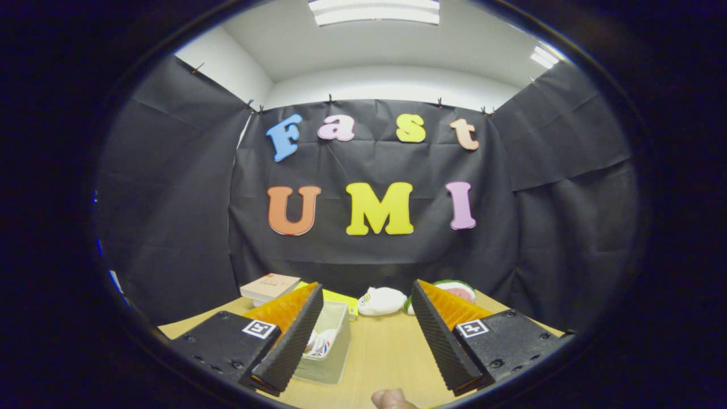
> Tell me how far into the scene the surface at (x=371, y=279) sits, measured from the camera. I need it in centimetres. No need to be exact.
88cm
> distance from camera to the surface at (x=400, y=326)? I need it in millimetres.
488mm
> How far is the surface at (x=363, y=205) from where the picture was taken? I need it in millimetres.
952mm
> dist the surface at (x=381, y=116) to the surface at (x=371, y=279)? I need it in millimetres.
1113mm
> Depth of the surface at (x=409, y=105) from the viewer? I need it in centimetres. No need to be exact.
105cm
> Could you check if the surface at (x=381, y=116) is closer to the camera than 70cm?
no
